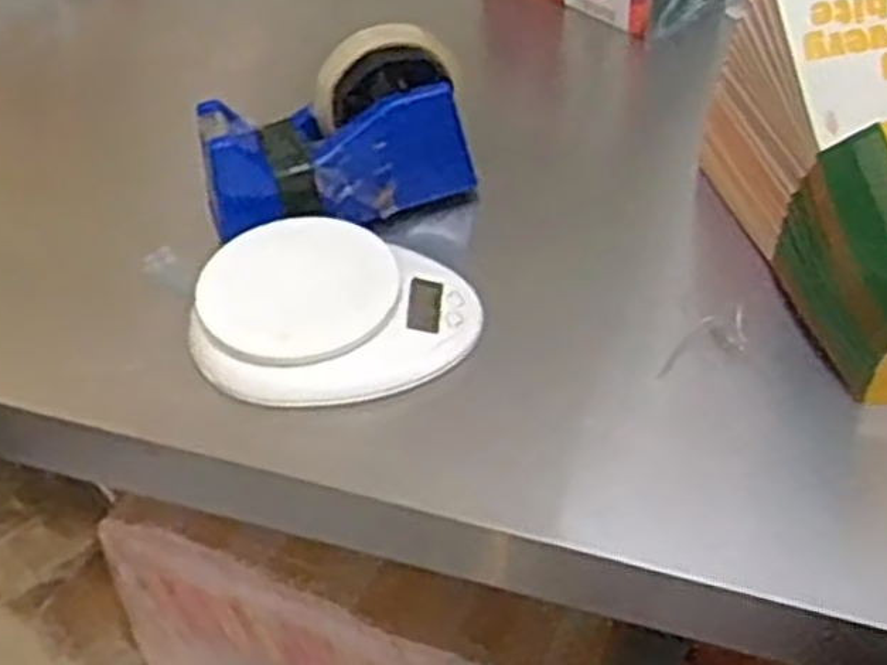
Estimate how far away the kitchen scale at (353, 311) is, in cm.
60.1
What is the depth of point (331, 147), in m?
0.626
